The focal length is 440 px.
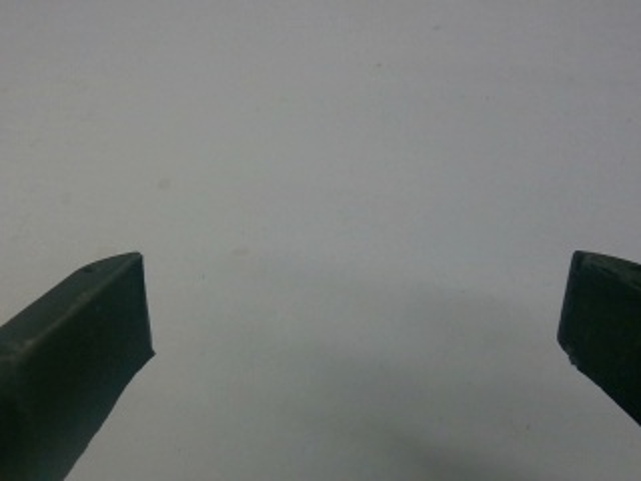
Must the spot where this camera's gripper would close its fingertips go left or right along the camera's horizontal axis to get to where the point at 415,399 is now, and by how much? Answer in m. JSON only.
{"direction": "right", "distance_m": 0.025}

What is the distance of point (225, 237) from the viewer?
0.19 metres

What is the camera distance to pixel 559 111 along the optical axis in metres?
0.22

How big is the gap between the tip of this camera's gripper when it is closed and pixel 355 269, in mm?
62

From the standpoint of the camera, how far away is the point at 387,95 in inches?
9.55

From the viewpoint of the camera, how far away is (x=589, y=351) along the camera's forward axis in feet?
0.28

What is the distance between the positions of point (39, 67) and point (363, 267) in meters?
0.28

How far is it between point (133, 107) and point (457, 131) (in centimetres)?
18.4

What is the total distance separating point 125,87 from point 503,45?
23.3 centimetres

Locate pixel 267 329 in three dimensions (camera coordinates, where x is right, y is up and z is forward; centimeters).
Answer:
(-2.0, -3.3, 16.1)

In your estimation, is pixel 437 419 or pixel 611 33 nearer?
pixel 437 419

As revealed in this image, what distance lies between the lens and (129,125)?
24.2 centimetres

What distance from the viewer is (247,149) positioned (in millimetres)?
223

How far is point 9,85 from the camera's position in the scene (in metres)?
0.28

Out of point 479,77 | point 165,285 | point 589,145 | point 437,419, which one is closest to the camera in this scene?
point 437,419

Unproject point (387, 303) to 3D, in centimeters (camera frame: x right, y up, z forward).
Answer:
(2.5, -2.4, 16.5)

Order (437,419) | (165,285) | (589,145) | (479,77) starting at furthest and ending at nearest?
(479,77) → (589,145) → (165,285) → (437,419)

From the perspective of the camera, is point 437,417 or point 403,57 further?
point 403,57

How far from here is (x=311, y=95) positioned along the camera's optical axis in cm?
24.7

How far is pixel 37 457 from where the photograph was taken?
60 mm

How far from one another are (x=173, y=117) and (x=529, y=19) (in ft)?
0.76

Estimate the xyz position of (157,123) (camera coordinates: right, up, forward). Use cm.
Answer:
(-9.2, 6.6, 24.1)

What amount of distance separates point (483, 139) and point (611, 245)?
7.5cm

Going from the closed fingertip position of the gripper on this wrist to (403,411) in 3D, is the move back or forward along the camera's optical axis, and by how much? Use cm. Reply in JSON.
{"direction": "forward", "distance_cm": 2.9}

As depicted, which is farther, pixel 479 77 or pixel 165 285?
pixel 479 77

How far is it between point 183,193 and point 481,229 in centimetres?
13.6

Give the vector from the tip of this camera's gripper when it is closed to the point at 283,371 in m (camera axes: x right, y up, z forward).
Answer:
(-0.019, -0.037, 0.039)
